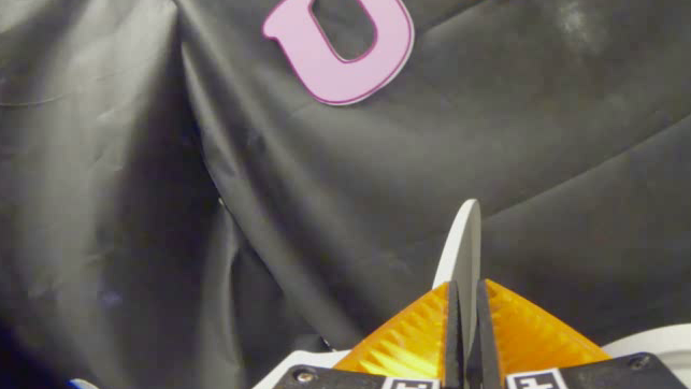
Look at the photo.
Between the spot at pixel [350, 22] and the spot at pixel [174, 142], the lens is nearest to the spot at pixel [350, 22].
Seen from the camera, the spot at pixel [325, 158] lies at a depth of 60.8 cm.
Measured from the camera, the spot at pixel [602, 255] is 39.4 cm away.
